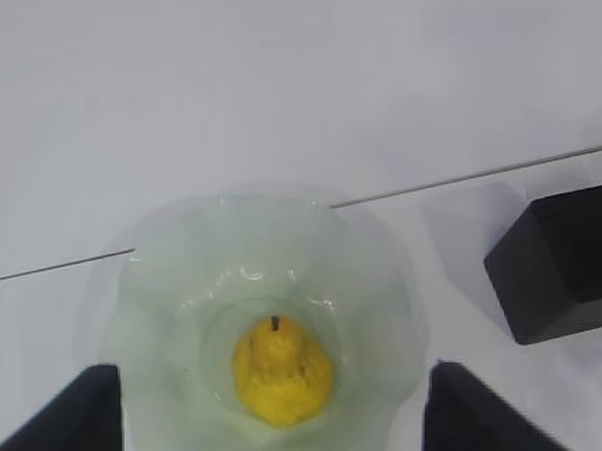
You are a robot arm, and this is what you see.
> Locate a pear and estimate the distance from the camera (cm). Don't guess: give "unknown" if it isn't shown.
(284, 370), 43.6 centimeters
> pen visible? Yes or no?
No.
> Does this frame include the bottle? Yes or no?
No.
